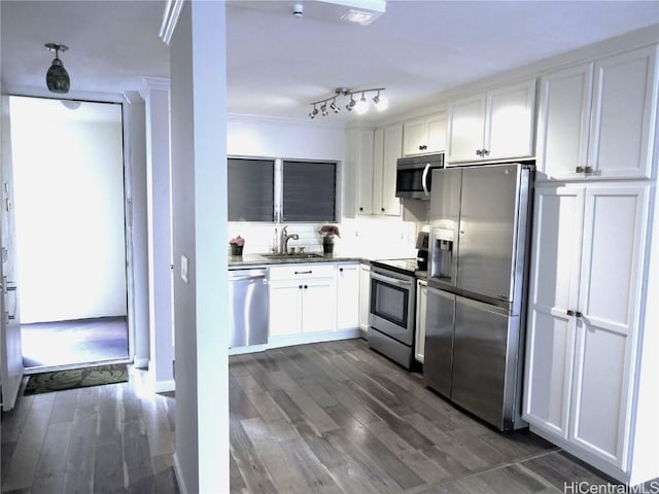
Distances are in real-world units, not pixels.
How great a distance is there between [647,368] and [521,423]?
971 mm

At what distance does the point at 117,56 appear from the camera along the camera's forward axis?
9.48 feet

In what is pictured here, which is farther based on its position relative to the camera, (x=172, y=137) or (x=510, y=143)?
(x=510, y=143)

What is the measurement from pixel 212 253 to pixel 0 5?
1584 mm

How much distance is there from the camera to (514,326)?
3.01 meters

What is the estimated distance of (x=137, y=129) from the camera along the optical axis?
3982mm

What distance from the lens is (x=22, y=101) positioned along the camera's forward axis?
4594mm

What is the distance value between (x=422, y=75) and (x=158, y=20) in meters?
1.81

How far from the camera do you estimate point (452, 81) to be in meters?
3.41

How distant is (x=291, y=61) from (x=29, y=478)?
2.86m

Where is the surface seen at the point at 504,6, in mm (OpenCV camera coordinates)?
(795, -1095, 2090)

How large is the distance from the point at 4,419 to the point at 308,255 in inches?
120

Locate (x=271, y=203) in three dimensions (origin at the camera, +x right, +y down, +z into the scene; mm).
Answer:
(-663, -499, 5234)

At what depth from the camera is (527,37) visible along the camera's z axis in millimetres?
2486

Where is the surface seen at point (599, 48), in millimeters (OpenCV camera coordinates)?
(1487, -1090, 2525)

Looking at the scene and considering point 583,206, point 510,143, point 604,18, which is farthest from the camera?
point 510,143

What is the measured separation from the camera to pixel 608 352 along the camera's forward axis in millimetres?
2541

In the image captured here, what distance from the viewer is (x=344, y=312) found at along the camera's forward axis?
5.03 m

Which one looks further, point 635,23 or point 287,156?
point 287,156

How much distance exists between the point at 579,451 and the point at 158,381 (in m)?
3.04

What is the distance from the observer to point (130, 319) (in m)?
4.20

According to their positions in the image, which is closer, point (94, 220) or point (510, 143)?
point (510, 143)

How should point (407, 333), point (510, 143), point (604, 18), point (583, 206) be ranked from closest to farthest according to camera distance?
point (604, 18) → point (583, 206) → point (510, 143) → point (407, 333)
